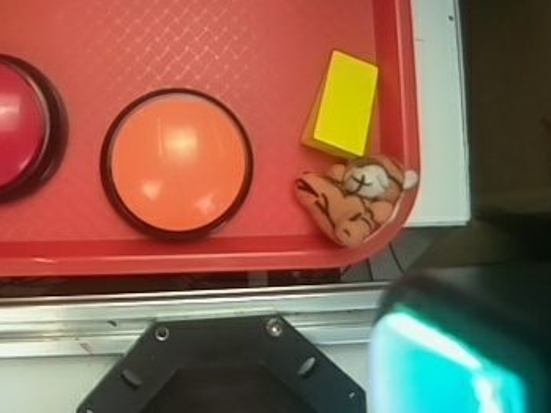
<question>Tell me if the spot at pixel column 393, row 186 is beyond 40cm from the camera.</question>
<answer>no</answer>
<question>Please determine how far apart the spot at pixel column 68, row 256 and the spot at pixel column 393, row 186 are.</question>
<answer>19cm</answer>
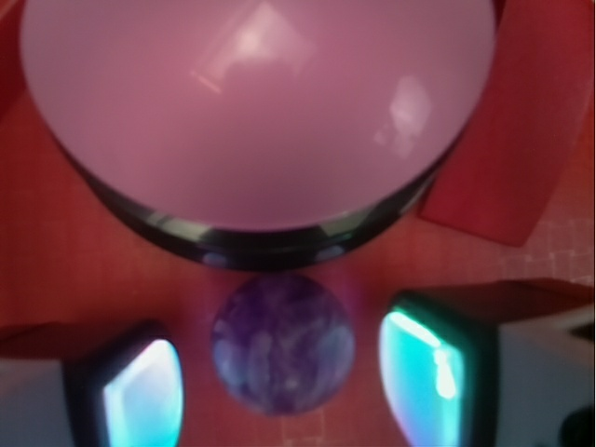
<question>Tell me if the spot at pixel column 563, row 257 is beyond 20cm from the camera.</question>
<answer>no</answer>
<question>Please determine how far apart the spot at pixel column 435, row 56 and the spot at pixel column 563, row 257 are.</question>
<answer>8cm</answer>
